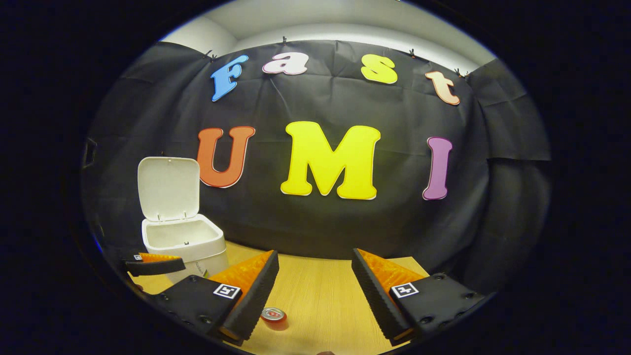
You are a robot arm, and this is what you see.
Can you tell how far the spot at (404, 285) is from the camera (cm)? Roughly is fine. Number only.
6
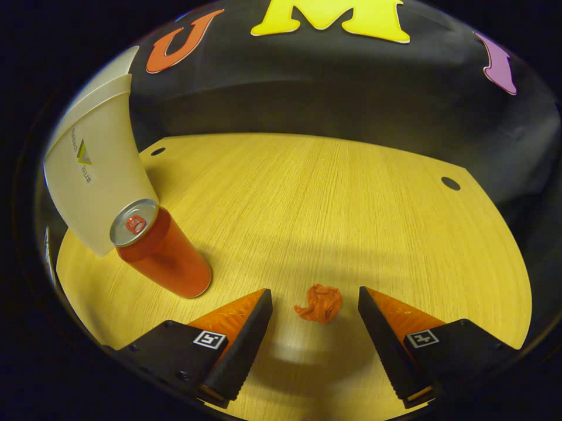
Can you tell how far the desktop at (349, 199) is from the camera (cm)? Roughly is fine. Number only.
27
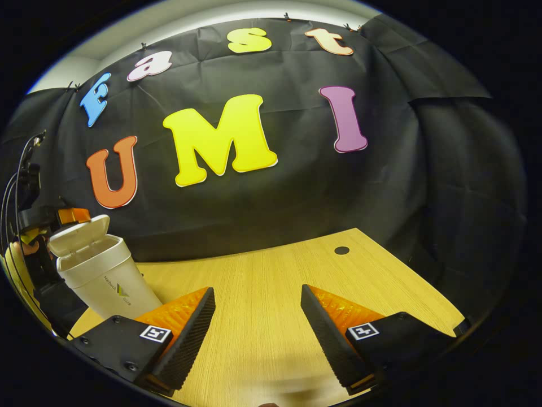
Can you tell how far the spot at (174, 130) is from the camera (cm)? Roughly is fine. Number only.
54
